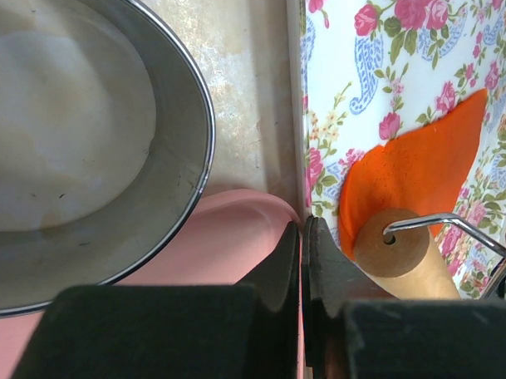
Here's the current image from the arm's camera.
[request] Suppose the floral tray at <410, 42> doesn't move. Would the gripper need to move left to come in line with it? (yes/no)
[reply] no
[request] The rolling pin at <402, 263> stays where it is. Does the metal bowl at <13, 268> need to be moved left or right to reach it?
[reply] right
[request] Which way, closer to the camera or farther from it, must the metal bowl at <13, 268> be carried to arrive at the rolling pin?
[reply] farther
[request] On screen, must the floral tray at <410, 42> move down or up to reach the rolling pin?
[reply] down
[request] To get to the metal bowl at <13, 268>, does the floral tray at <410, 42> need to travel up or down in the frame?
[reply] down
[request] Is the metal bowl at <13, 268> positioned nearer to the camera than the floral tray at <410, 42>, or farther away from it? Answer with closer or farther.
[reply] closer
